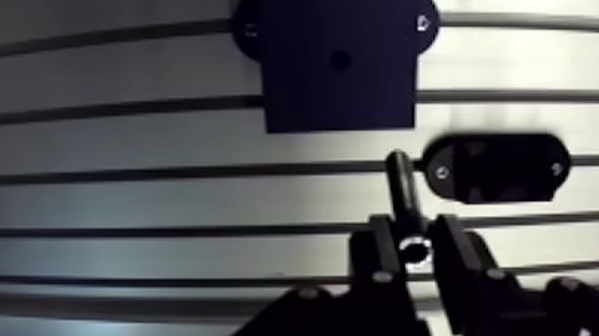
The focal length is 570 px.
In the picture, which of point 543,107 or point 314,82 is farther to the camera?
point 543,107

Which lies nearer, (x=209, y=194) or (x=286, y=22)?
(x=286, y=22)

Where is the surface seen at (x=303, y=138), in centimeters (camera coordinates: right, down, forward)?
(0.3, -1.9, 36.4)

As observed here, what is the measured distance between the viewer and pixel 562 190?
37.9cm

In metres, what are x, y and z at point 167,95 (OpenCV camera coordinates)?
(-0.083, -0.046, 0.350)

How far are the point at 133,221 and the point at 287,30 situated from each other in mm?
212

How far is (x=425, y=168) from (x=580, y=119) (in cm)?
11.4

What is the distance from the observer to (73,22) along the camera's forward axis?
32.4cm

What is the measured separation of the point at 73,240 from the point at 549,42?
368mm

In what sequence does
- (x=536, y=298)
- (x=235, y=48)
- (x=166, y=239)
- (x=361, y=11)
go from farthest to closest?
(x=166, y=239), (x=235, y=48), (x=361, y=11), (x=536, y=298)

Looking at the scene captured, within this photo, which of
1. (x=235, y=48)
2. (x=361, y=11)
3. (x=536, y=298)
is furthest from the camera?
(x=235, y=48)

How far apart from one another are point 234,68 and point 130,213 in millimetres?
137

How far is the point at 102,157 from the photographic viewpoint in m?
0.375

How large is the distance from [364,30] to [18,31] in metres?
0.224

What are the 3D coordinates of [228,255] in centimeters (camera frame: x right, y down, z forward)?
(-5.3, 6.4, 41.6)

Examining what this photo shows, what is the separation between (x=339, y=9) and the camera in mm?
249

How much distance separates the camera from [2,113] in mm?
357

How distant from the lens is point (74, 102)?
35.3cm

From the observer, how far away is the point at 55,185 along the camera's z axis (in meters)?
0.388

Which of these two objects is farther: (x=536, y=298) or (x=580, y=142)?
(x=580, y=142)

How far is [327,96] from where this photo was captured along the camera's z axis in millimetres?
271

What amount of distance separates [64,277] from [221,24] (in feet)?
0.832

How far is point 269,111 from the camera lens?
276 mm
